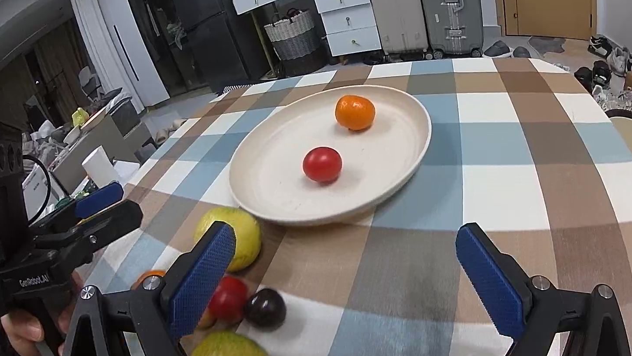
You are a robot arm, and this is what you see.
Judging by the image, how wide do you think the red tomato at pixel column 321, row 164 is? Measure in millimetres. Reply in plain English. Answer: It measures about 35 millimetres.
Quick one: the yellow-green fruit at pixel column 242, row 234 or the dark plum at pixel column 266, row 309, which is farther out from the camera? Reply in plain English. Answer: The yellow-green fruit is further.
